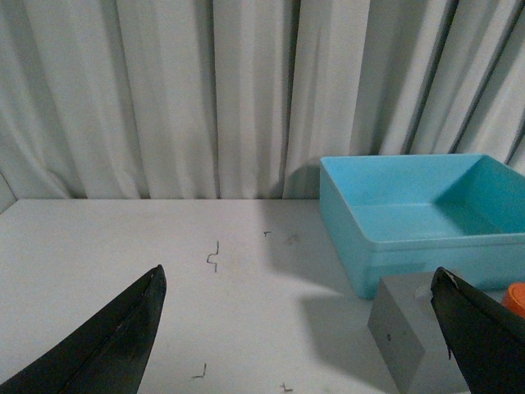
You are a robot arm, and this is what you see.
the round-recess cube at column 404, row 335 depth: 31.2cm.
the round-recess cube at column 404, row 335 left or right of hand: Right.
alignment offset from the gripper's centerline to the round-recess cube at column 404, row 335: Right: 12.8cm, down: 19.8cm.
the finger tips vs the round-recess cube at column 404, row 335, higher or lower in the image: Higher.
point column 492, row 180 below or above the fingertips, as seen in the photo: Above.
